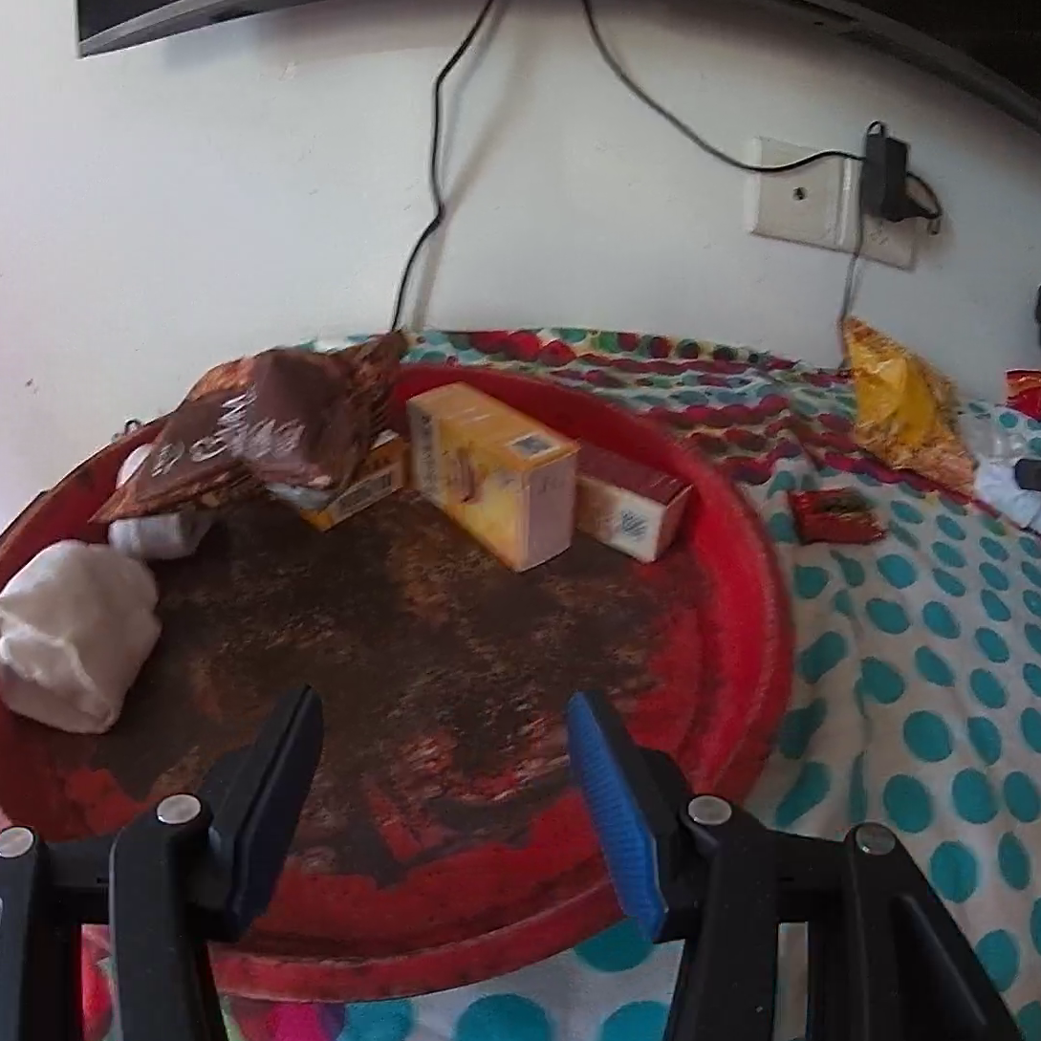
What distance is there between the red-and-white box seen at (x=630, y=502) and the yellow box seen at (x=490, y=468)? Roughly 0.062 m.
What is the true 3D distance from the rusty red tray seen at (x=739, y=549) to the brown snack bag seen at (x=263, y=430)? The distance is about 0.183 m.
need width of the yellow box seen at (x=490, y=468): 0.059 m wide.
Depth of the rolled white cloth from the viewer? Roughly 0.162 m from the viewpoint.
